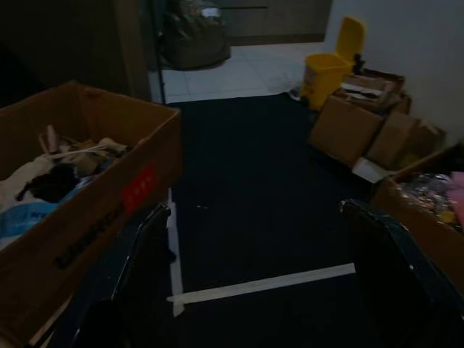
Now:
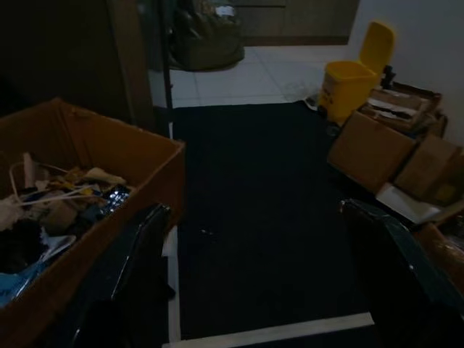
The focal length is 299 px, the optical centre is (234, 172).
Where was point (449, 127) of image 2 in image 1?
[413, 106]
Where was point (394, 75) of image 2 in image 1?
[363, 62]
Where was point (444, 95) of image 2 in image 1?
[406, 77]
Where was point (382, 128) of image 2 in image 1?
[354, 108]
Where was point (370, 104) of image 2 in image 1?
[342, 88]
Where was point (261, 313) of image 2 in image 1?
[252, 268]
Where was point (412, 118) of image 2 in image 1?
[378, 98]
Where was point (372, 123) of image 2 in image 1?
[345, 105]
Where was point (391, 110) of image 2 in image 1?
[361, 92]
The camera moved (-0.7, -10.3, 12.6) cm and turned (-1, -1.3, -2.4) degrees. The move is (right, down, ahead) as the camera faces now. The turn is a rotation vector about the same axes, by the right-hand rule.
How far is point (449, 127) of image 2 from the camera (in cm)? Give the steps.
Match in image 1: (413, 106)
Lens distortion: small
Without the rotation = (413, 106) rotated by (1, 1.3, 2.4) degrees = (426, 107)
Parallax in x = 426 - 449 = -23 px
Pixels from centre = 426 - 234 = 192 px
Depth = (focal length * move right - pixels from centre * move ahead) / parallax = (299 * (-0.7) - 192 * 12.6) / (-23) = (-209.3 - 2419.2) / (-23) = -2628.5 / (-23) = 114.3 cm
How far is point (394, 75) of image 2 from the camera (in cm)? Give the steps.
Match in image 1: (363, 62)
Lens distortion: small
Without the rotation = (363, 62) rotated by (1, 1.3, 2.4) degrees = (377, 61)
Parallax in x = 377 - 394 = -17 px
Pixels from centre = 377 - 234 = 143 px
Depth = (focal length * move right - pixels from centre * move ahead) / parallax = (299 * (-0.7) - 143 * 12.6) / (-17) = (-209.3 - 1801.8) / (-17) = -2011.1 / (-17) = 118.3 cm
